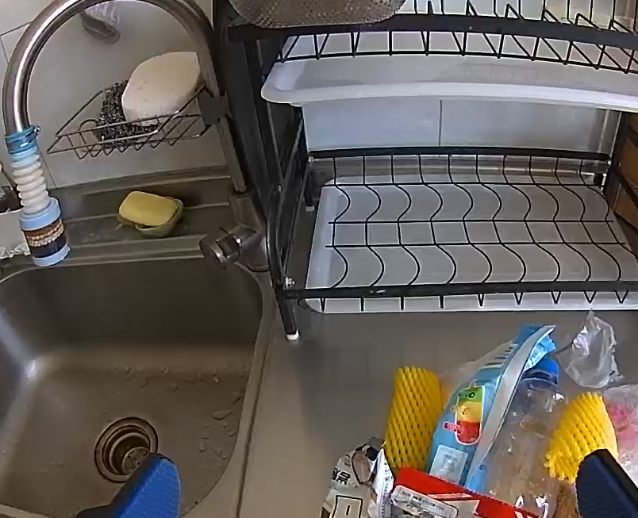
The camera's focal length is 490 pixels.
the point at (547, 86) z distance from camera	29.5 cm
the point at (38, 447) camera range	66.8 cm
lens-to-point at (210, 95) distance	45.5 cm
far object the point at (53, 316) vs the point at (30, 501)	The point at (53, 316)
the point at (112, 7) depth (from camera)	48.6 cm
the point at (544, 450) range from camera	34.7 cm
